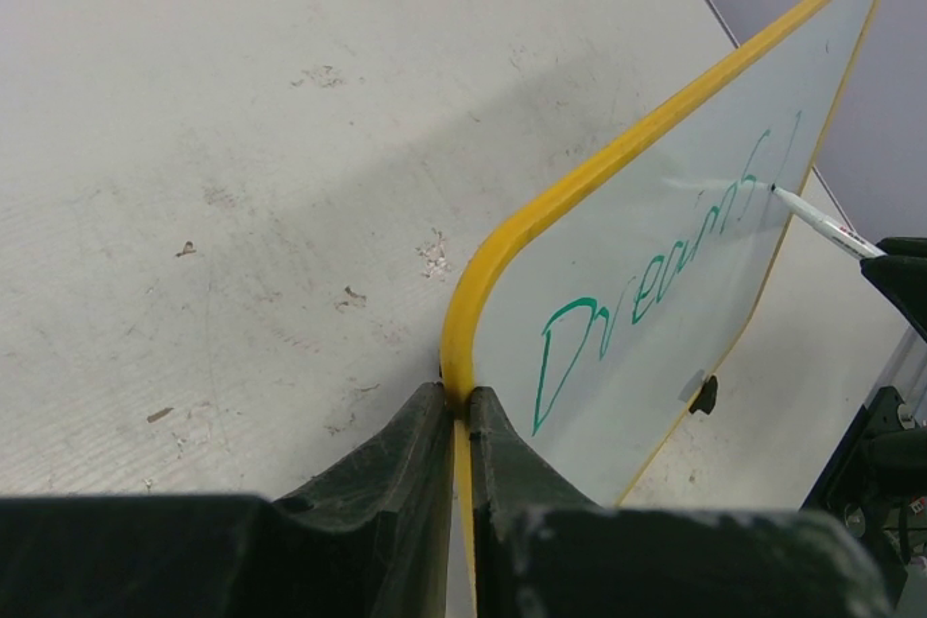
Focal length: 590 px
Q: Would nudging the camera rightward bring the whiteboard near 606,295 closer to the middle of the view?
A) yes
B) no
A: A
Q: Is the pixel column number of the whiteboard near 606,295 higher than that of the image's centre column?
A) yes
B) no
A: A
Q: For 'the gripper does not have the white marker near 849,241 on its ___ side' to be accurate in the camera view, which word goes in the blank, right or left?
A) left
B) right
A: A
